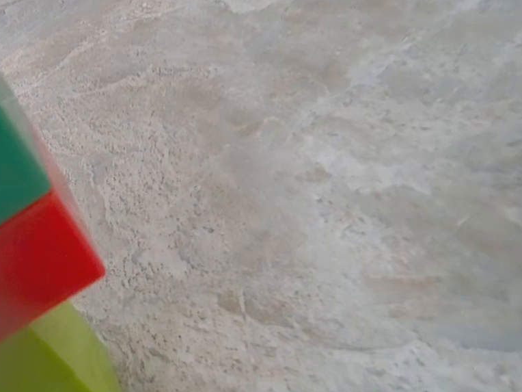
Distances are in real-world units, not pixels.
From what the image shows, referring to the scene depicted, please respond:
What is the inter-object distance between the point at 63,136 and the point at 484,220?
16.5cm

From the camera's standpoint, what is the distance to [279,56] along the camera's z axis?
210 millimetres

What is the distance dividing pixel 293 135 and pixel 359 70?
3.6 centimetres

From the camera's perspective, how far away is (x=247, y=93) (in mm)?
200

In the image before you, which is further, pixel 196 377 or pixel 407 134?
pixel 407 134

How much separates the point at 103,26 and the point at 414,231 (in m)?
0.204

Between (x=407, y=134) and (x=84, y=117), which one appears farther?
(x=84, y=117)

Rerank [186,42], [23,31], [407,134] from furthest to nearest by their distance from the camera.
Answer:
[23,31] → [186,42] → [407,134]

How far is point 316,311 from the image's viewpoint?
13.5cm

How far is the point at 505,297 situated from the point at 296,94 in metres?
0.095

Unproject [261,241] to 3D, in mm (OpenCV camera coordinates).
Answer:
(-1, 14, 152)

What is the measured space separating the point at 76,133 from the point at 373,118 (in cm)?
12.5

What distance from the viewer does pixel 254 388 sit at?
0.401ft

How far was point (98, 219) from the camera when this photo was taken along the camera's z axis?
170 millimetres

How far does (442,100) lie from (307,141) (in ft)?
0.136

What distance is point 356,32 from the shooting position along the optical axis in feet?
0.687

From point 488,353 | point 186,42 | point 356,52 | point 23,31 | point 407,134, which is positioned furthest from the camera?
point 23,31

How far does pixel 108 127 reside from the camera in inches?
8.07

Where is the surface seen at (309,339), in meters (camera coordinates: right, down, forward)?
(0.011, 0.036, 0.130)

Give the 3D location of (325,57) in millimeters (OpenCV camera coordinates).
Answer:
(21, -50, 204)

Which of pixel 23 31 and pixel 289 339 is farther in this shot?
pixel 23 31

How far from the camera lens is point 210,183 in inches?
6.76

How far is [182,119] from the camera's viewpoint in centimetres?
19.7
